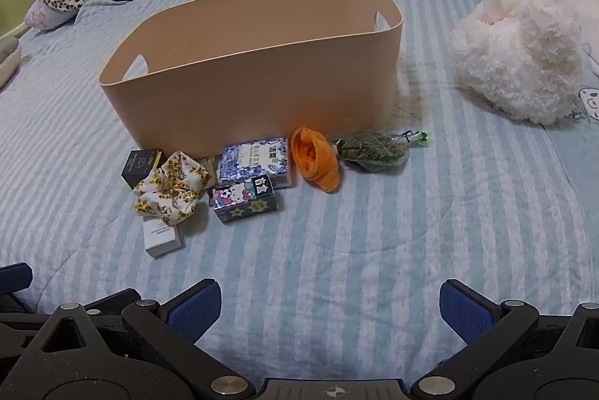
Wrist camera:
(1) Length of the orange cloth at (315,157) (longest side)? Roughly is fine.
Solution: close to 7 centimetres
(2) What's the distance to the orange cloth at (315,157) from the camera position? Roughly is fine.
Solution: Roughly 32 centimetres from the viewpoint.
